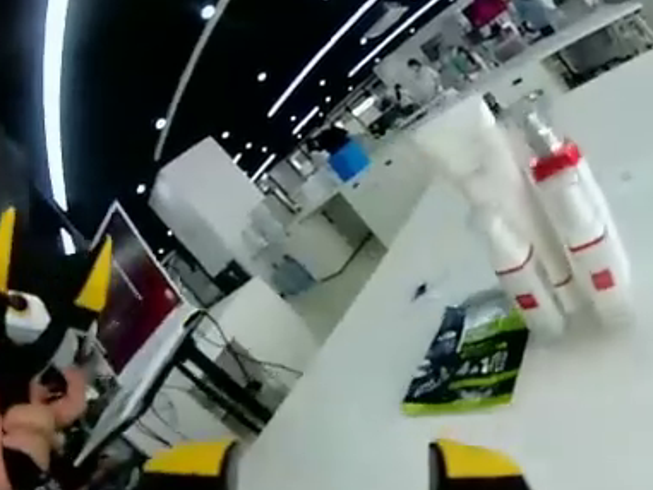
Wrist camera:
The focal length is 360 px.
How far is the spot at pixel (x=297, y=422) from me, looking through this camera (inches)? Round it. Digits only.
16
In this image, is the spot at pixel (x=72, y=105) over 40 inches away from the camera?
yes
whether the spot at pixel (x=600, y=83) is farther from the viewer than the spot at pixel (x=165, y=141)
no
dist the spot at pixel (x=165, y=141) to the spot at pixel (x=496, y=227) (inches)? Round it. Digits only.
185
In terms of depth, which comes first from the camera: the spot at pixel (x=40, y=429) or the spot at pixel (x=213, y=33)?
spot at pixel (x=40, y=429)
